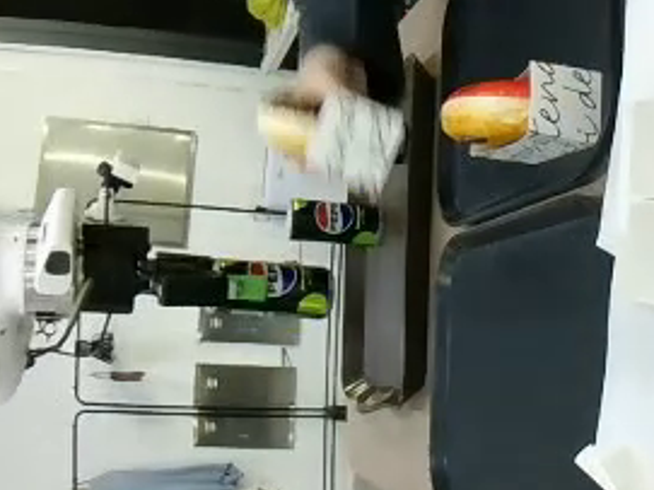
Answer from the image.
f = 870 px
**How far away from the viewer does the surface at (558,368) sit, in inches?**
23.5 inches

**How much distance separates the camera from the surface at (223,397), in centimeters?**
345.0 centimeters

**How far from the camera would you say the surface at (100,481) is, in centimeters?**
335.9 centimeters

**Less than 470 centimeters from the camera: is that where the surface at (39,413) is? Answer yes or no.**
Yes

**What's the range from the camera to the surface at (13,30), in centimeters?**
365.5 centimeters

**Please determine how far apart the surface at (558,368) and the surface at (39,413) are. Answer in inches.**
125.4 inches

